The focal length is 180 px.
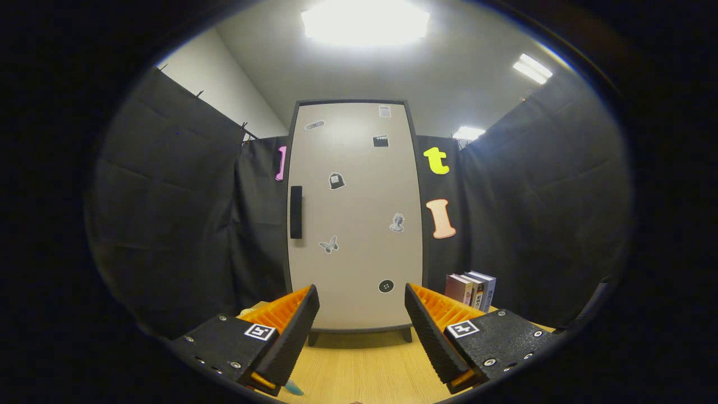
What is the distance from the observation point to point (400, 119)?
48.3 centimetres

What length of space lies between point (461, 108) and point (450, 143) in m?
1.374

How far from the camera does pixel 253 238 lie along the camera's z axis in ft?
3.169

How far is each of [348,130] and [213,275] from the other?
44.27 inches

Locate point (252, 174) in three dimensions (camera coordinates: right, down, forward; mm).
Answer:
(-815, -294, 1148)

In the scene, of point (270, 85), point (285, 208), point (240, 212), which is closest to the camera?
point (285, 208)

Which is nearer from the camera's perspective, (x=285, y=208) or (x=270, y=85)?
(x=285, y=208)

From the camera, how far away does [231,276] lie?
86.1cm

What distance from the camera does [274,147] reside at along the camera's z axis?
132.1 centimetres

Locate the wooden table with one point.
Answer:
(364,365)

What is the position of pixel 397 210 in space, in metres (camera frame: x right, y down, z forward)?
(0.082, 0.002, 0.442)

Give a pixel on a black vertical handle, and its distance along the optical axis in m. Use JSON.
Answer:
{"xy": [295, 212], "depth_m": 0.411}

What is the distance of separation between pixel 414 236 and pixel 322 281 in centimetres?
25.7

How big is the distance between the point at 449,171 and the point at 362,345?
1417 mm

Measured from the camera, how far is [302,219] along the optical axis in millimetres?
420

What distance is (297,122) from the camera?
458mm

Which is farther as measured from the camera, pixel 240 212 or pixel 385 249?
pixel 240 212

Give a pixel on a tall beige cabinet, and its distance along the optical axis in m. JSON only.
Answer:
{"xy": [355, 219], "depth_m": 0.432}

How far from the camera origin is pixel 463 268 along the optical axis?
1.069 m

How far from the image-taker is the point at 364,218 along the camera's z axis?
43.4cm
